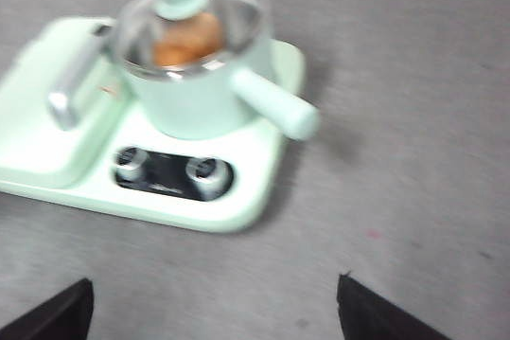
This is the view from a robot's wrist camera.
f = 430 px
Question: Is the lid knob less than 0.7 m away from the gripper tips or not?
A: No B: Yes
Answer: B

